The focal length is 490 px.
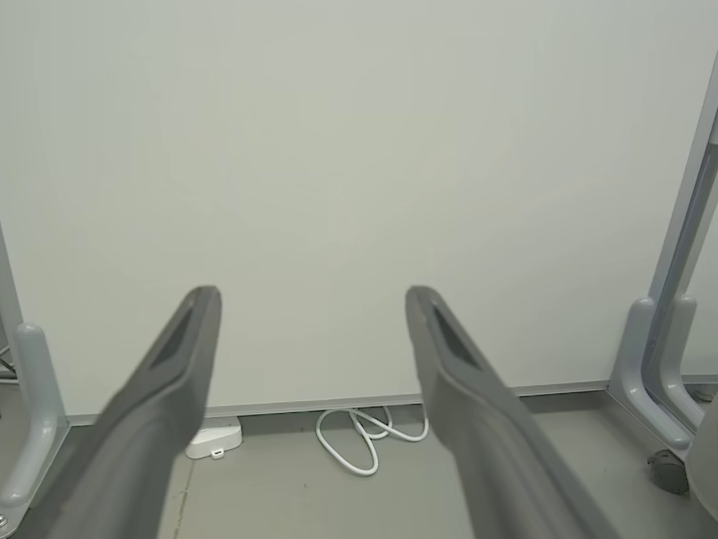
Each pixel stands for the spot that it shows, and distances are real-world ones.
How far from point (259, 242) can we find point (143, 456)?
0.622 metres

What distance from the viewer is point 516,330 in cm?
81.0

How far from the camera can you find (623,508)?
72.9 cm

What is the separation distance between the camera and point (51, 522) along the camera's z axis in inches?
2.14

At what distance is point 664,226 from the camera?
2.550 ft

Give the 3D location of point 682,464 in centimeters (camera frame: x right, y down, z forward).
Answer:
(48.7, 29.5, 75.0)

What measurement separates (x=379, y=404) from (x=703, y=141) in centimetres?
63.5

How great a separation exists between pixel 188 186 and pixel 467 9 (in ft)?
1.361

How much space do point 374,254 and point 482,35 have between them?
1.040 ft

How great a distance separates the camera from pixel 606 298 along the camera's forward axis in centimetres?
81.6

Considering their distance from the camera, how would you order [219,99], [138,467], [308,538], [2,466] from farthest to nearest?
[2,466]
[308,538]
[219,99]
[138,467]

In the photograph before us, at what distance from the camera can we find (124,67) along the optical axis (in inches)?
22.05

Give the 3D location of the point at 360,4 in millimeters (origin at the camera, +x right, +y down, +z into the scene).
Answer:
(2, -317, 578)

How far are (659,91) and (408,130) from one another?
1.172 feet

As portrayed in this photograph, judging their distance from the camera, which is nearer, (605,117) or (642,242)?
(605,117)

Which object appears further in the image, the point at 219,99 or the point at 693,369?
the point at 693,369

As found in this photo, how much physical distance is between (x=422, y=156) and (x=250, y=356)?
39.4 centimetres

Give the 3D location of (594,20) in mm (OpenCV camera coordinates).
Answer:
(302, -320, 632)

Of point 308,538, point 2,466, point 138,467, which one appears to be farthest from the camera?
point 2,466

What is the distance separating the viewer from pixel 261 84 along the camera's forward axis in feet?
1.951

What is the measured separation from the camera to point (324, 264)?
0.706 m

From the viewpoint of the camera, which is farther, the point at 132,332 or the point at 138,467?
the point at 132,332

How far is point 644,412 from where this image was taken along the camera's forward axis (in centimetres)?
82.6
